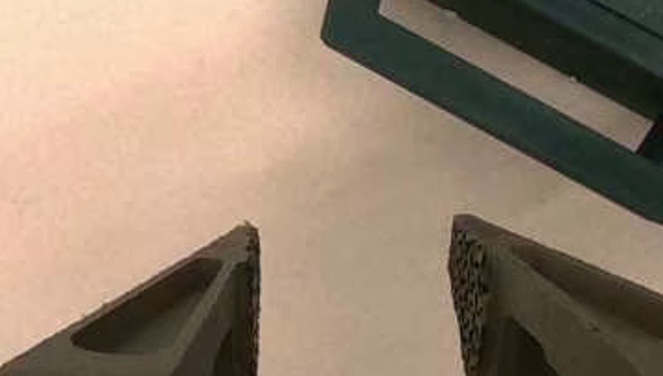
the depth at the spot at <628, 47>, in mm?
The spot at <628, 47> sits about 233 mm away.
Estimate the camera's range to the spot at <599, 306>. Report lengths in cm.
It's roughly 9.9 cm from the lens.
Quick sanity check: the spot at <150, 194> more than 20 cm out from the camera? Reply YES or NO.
YES
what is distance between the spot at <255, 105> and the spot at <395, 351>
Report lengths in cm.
Close to 11.5 cm.
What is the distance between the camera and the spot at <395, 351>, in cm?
Roughly 33.3 cm from the viewpoint.
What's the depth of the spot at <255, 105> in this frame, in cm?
Approximately 32.6 cm.
